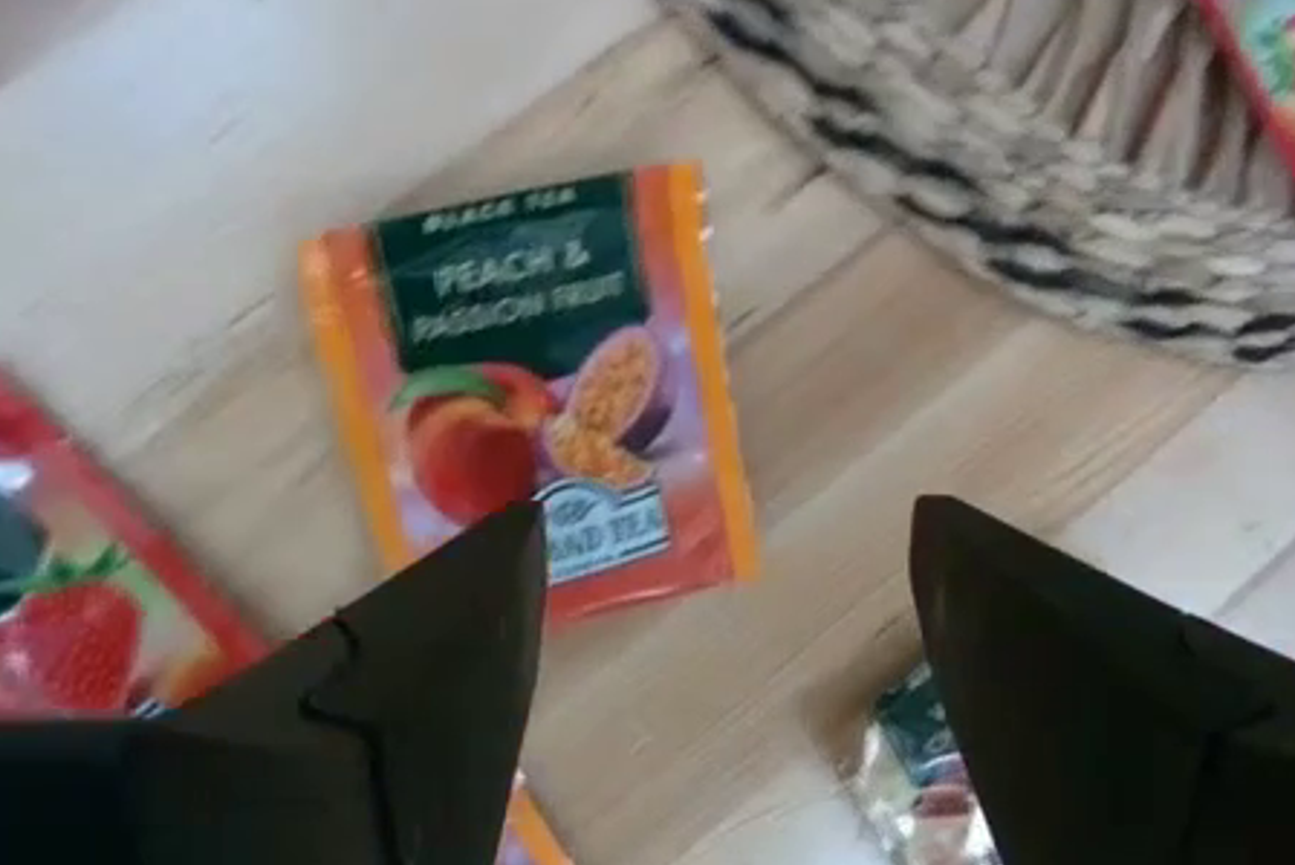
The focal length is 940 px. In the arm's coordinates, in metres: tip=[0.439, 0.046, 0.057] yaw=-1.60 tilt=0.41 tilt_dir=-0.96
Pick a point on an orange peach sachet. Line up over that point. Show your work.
Orange peach sachet: pixel (544, 389)
Where the gripper would land: (606, 460)
Gap right in the picture ≈ -0.011 m
Gap up in the picture ≈ 0.013 m
Picture right, in the arm's axes = (cos(yaw), sin(yaw)) = (cos(-1.60), sin(-1.60)) = (-0.029, -1.000)
Picture up, in the arm's axes = (-sin(yaw), cos(yaw)) = (1.000, -0.029)
Move = gap right * picture right + gap up * picture up = -0.011 * (-0.029, -1.000) + 0.013 * (1.000, -0.029) = (0.013, 0.011) m
Goal = tip + move = (0.439, 0.046) + (0.013, 0.011) = (0.452, 0.057) m
Length of the move = sqrt(0.013^2 + 0.011^2) = 0.017 m
Lined up already (within 0.02 m)? 0.017 < 0.02, so yes
